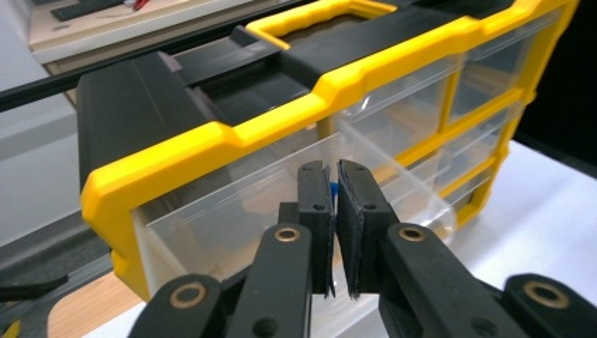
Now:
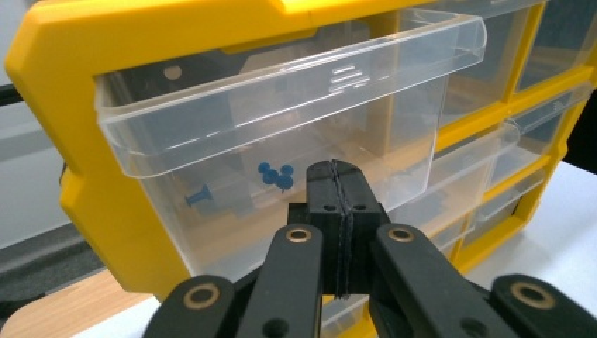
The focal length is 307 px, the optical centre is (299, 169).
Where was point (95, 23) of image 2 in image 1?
[129, 186]
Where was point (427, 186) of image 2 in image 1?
hidden
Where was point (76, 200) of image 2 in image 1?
[124, 272]
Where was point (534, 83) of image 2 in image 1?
[467, 112]
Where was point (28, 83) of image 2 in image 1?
[97, 224]
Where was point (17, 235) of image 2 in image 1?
[34, 224]
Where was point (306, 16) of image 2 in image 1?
[258, 142]
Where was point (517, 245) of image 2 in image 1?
[472, 228]
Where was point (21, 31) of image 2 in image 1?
[90, 197]
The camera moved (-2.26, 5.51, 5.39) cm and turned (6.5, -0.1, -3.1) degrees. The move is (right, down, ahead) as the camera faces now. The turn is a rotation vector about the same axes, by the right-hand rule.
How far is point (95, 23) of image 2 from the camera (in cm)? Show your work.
In image 1: (129, 186)
Lens distortion: small
Without the rotation = (129, 186) rotated by (-6.5, 0.1, 3.1) degrees = (126, 212)
Parallax in y = 212 - 23 = 189 px
Pixels from centre = 212 - 169 = 43 px
Depth = (focal length * move down - pixels from centre * move ahead) / parallax = (307 * 5.51 - 43 * 5.39) / 189 = (1691.57 - 231.77) / 189 = 1459.8 / 189 = 7.7 cm
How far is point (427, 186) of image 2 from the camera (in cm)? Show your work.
In image 1: hidden, so can't triangulate
Depth ~ 19.1 cm
